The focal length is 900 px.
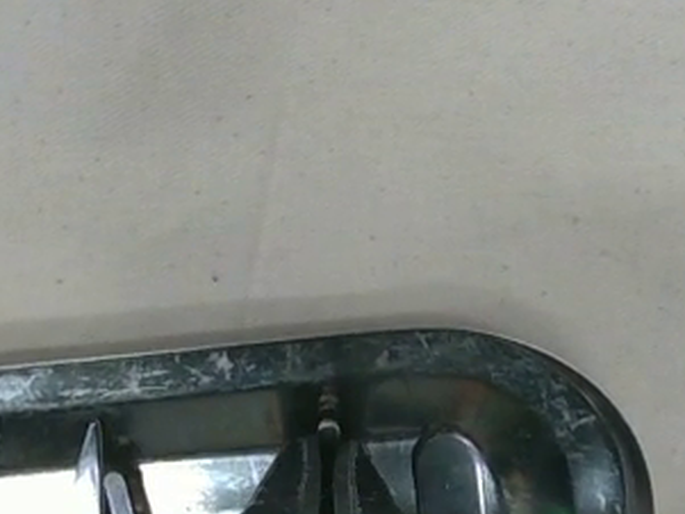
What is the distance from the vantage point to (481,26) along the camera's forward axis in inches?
5.25

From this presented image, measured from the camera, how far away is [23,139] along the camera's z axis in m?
0.138

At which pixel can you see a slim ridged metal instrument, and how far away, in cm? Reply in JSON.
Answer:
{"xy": [331, 410], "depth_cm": 14.0}

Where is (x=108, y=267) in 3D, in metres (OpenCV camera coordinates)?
(-0.037, 0.002, 0.141)

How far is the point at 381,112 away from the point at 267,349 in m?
0.040

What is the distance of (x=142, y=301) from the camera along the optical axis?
142mm

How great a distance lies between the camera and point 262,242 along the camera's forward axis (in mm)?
140

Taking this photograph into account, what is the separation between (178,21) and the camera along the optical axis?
135mm

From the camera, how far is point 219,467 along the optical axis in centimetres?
14.5

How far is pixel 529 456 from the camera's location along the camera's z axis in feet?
0.455

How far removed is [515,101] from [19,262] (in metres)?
0.080

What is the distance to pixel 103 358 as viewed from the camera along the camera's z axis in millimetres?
141

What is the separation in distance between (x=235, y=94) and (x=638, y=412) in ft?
0.263

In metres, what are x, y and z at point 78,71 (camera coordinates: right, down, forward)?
(-0.039, -0.027, 0.136)
